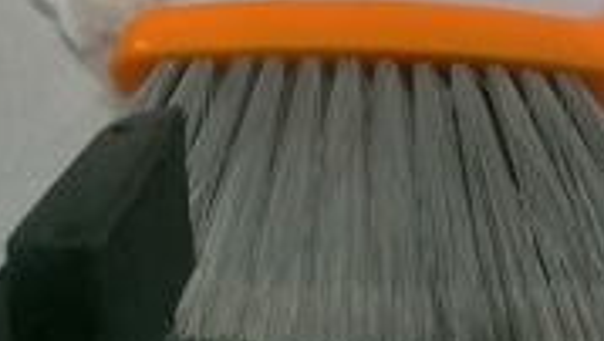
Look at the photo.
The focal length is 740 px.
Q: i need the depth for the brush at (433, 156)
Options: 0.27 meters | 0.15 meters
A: 0.15 meters
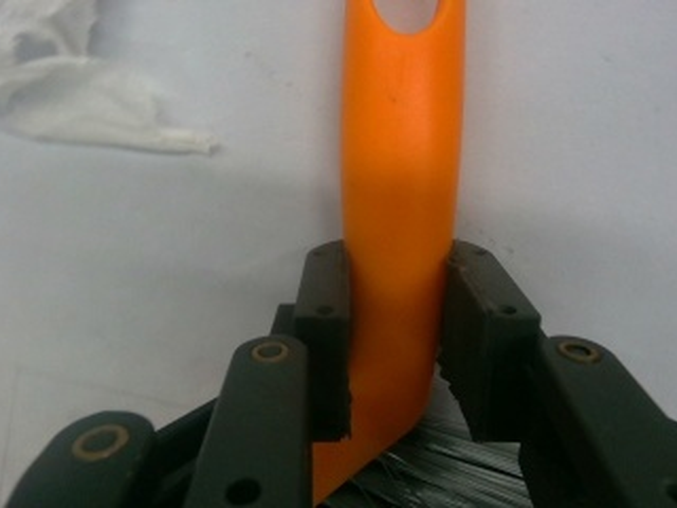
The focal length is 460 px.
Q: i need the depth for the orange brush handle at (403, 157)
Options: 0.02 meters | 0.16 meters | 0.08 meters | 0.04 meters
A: 0.08 meters
